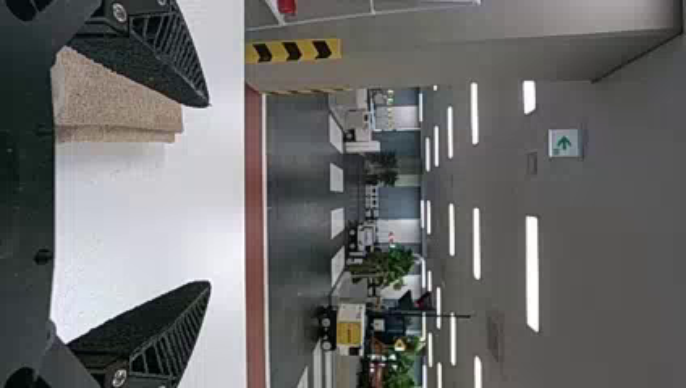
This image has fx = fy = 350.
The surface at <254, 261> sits 302 cm from the camera.
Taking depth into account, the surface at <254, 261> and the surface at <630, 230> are 279 cm apart.
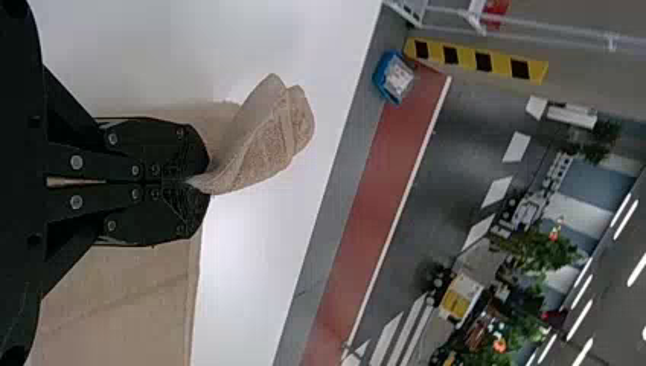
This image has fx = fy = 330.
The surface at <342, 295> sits 307 cm from the camera.
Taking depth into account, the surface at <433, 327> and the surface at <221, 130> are 782 cm apart.
